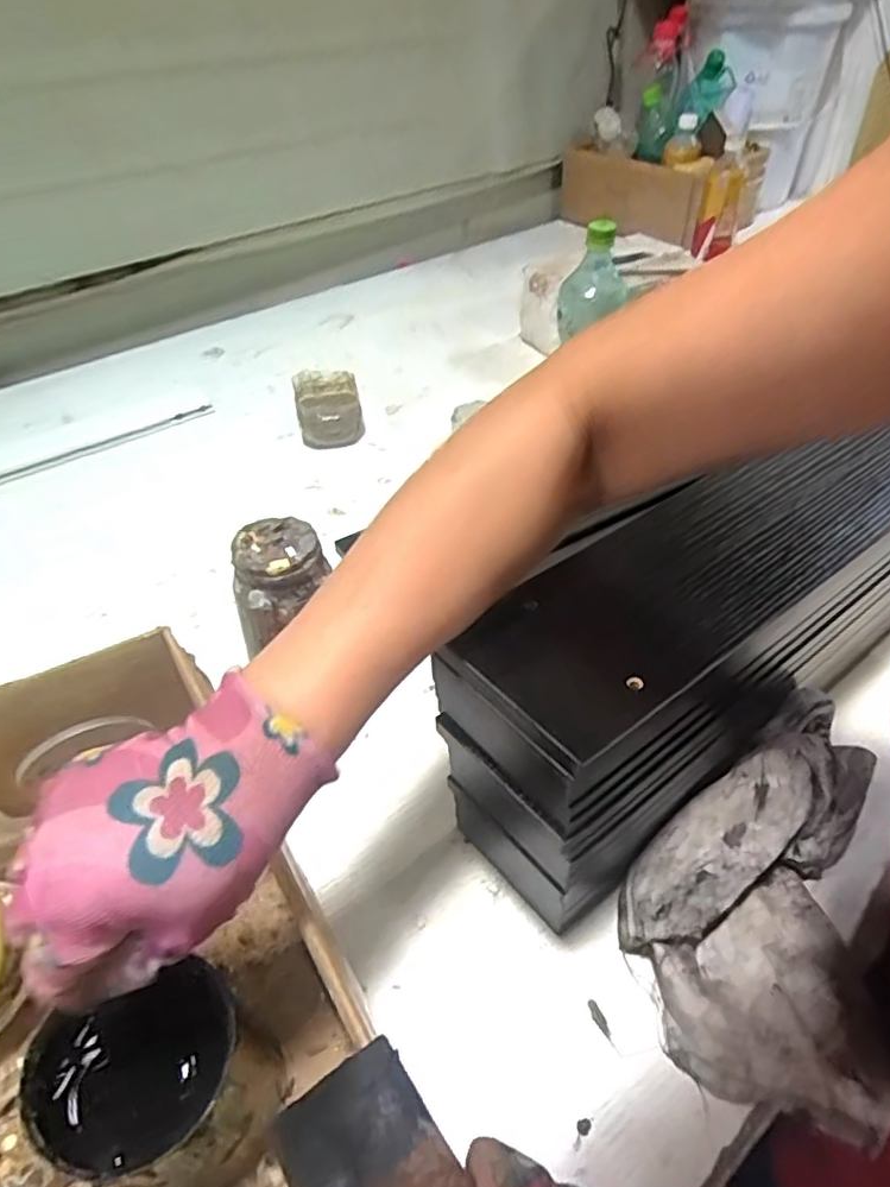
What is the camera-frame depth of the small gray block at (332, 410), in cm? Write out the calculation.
Opposite edges: (328, 371), (328, 450)
Physical span parallel to the image plane ~ 9.7 cm
Apparent span = 450 - 371 = 79 px
Focal length ~ 680 px
Distance from the camera = focal length * physical span / apparent span = 680 * 9.7 / 79 = 83.5 cm
